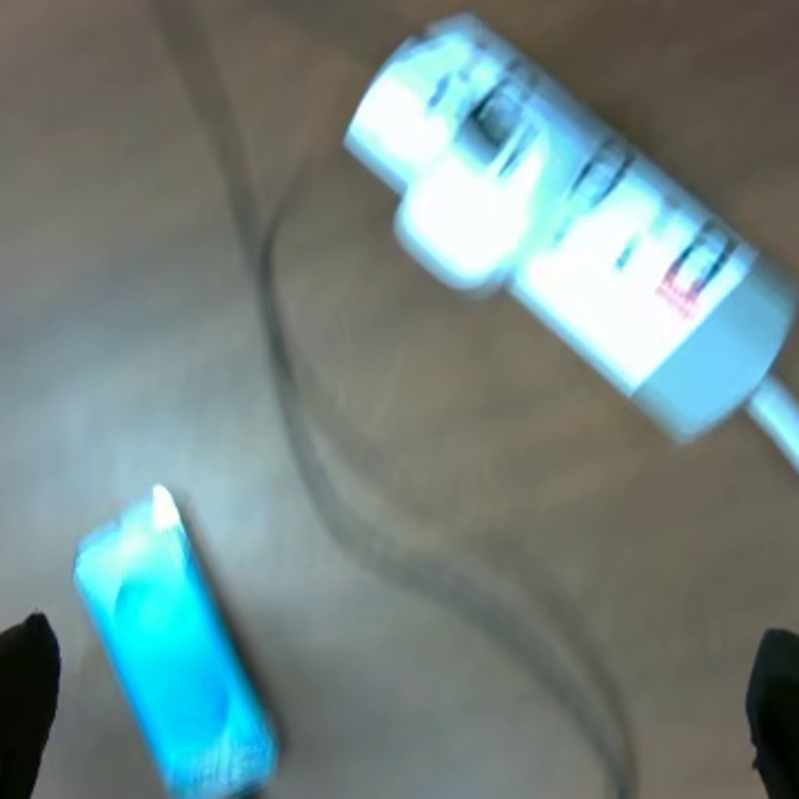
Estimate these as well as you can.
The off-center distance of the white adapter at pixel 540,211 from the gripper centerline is 2.0 in to the right.
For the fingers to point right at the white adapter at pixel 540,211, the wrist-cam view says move up.
